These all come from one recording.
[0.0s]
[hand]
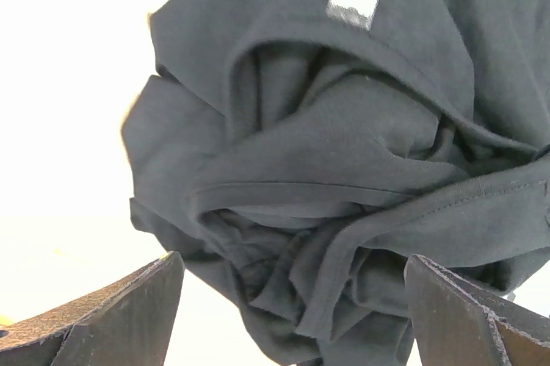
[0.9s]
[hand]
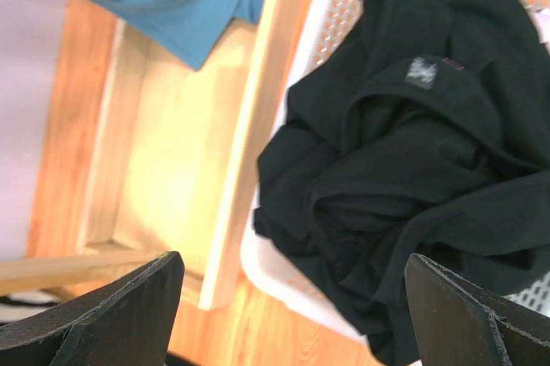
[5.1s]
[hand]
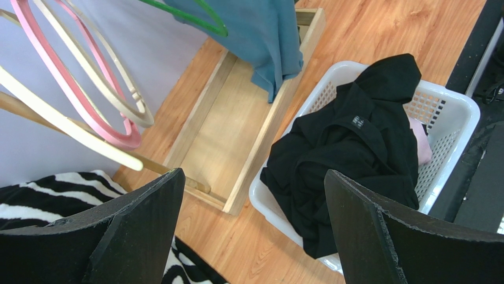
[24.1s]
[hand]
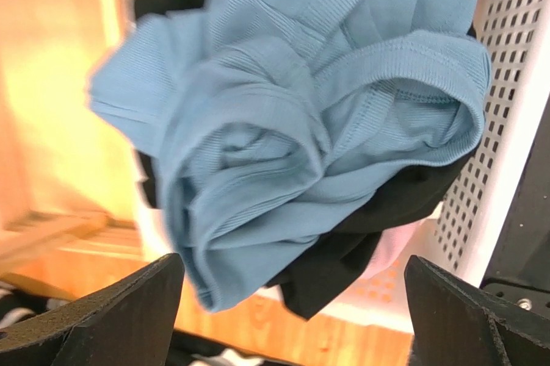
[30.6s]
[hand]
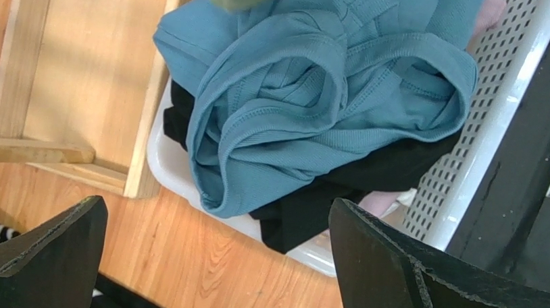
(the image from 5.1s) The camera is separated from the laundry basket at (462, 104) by 41.0cm.
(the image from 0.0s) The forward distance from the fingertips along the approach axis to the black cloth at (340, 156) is 3.4cm.
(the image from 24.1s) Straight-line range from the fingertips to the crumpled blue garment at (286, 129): 7.2cm.
